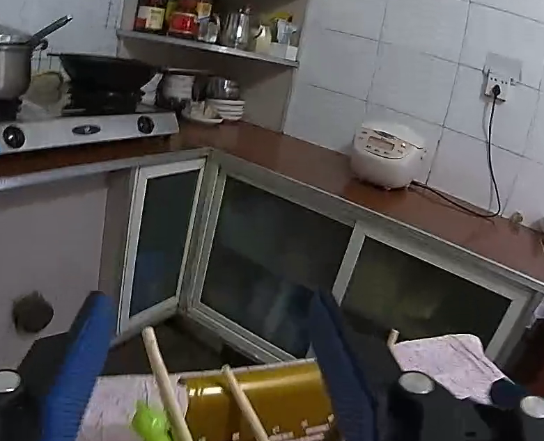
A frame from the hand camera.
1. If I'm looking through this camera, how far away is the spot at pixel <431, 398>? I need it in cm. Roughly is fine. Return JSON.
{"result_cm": 8}
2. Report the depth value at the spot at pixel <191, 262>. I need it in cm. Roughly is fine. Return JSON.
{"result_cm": 148}
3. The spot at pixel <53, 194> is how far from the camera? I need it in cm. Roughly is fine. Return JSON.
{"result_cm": 95}
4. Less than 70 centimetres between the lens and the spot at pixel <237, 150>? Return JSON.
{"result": false}
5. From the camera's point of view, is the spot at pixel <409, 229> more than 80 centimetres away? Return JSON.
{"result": true}
